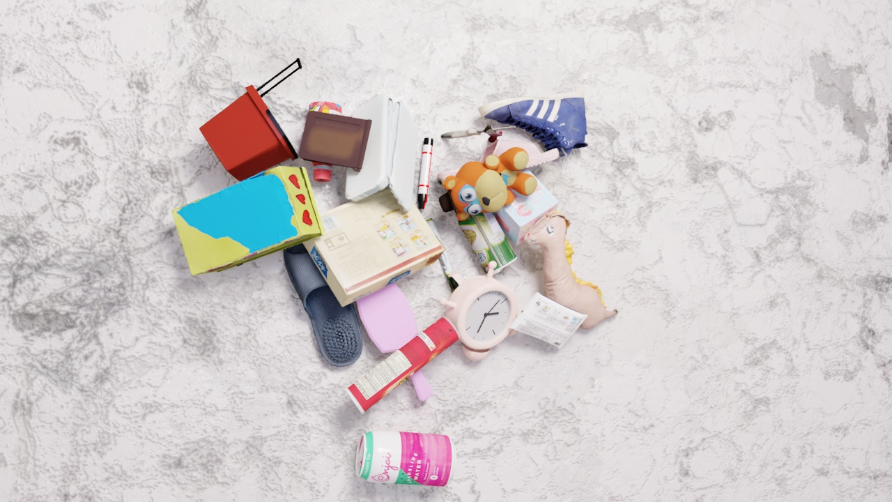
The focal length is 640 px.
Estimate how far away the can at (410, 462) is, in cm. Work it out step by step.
Edge pixels: (355, 455), (453, 461)
True size ≈ 17.2 cm
Size in pixels = √((453 - 355)² + (461 - 455)²) = 98 px
Distance = focal length × true size / size in pixels = 640 × 17.2 / 98 = 112.3 cm
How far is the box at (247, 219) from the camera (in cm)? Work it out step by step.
Edge pixels: (180, 243), (314, 194)
True size ≈ 23.0 cm
Size in pixels = √((314 - 180)² + (243 - 194)²) = 143 px
Distance = focal length × true size / size in pixels = 640 × 23.0 / 143 = 102.9 cm
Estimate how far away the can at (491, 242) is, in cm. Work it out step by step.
Edge pixels: (473, 215), (503, 269)
True size ≈ 11.6 cm
Size in pixels = √((503 - 473)² + (269 - 215)²) = 62 px
Distance = focal length × true size / size in pixels = 640 × 11.6 / 62 = 119.7 cm
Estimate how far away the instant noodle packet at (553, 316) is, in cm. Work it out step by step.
Edge pixels: (522, 309), (573, 334)
True size ≈ 10.6 cm
Size in pixels = √((573 - 522)² + (334 - 309)²) = 57 px
Distance = focal length × true size / size in pixels = 640 × 10.6 / 57 = 119.0 cm
